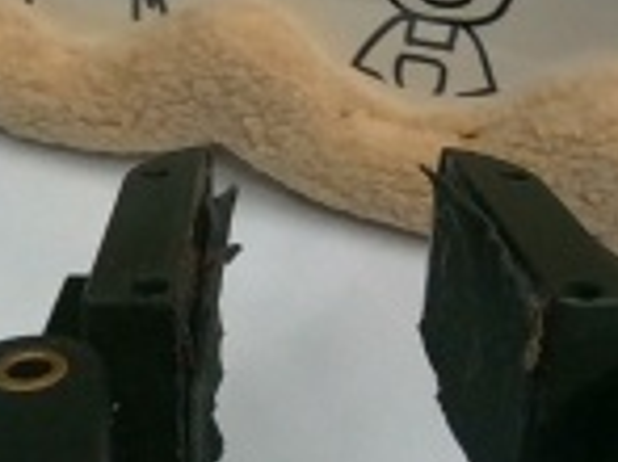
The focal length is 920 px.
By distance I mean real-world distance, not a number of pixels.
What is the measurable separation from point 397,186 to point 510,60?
3.7 cm

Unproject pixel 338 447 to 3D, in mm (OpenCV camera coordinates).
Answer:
(5, 43, 186)

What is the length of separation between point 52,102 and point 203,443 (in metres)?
0.149

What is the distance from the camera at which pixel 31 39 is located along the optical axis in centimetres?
21.3

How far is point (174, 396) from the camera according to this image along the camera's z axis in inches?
3.09

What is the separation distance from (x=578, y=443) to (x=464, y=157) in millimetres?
39

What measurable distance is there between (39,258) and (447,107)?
0.329 feet

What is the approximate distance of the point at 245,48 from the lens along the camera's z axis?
0.698 ft

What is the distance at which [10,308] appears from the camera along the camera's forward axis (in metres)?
0.199

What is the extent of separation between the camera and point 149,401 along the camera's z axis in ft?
0.257

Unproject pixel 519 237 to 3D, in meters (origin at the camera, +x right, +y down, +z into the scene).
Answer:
(0.020, 0.001, 0.088)

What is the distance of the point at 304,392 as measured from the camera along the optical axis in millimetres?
193

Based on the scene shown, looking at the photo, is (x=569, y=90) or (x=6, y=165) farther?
(x=6, y=165)

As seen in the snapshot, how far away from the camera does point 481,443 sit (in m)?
0.092

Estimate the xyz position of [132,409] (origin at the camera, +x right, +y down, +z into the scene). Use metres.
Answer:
(-0.015, 0.015, 0.079)

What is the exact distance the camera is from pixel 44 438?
0.064 metres

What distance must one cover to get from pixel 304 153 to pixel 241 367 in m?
0.054

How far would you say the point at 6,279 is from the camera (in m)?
0.204
